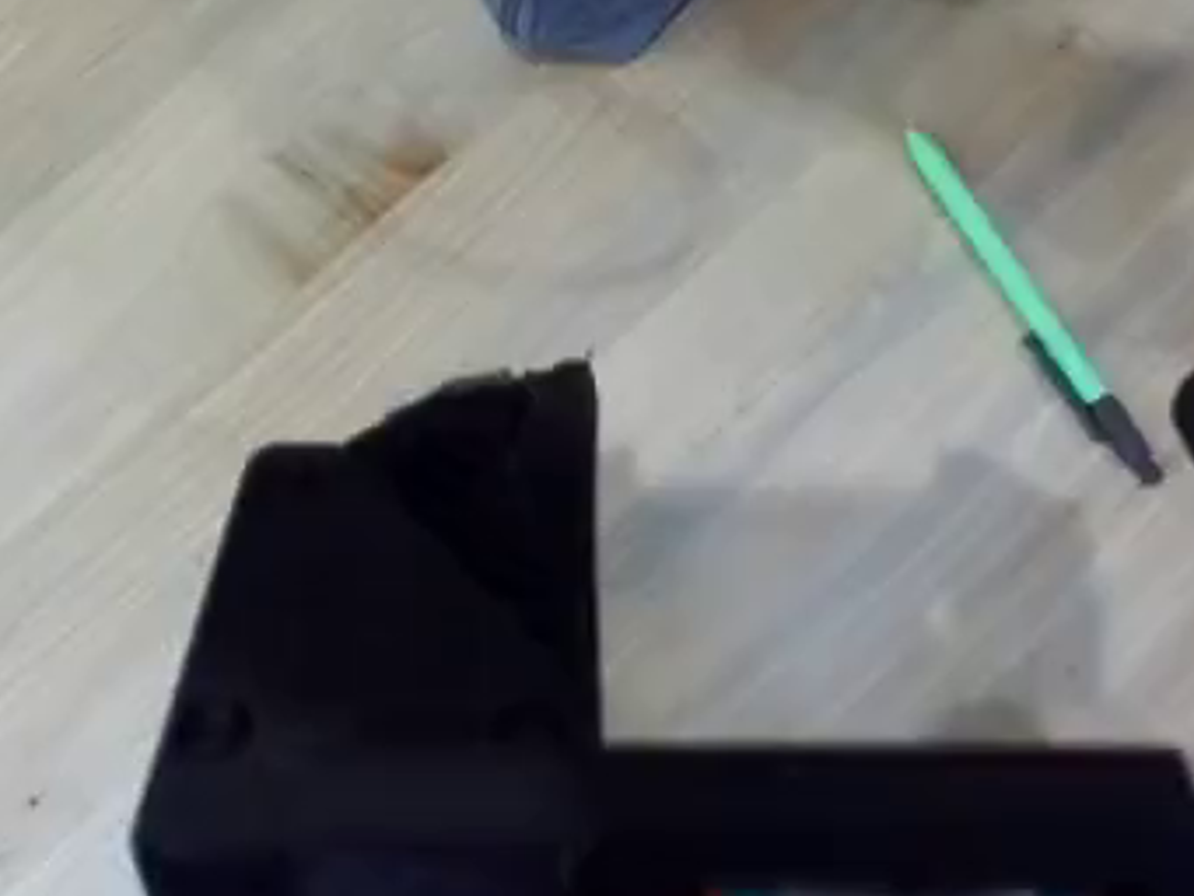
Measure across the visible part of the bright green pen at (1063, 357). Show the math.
Physical size ≈ 14.4 cm
Endpoints: (907, 136), (1151, 482)
Size in pixels = √((1151 - 907)² + (482 - 136)²) = 423 px
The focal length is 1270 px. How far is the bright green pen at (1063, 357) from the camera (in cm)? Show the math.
Depth = focal length · physical size / size in pixels = 1270 · 14.4 / 423 = 43.2 cm
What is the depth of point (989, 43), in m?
0.466
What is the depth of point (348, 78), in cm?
47.2
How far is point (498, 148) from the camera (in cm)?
46.5
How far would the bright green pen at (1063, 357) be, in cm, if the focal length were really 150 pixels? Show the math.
Depth = focal length · physical size / size in pixels = 150 · 14.4 / 423 = 5.1 cm
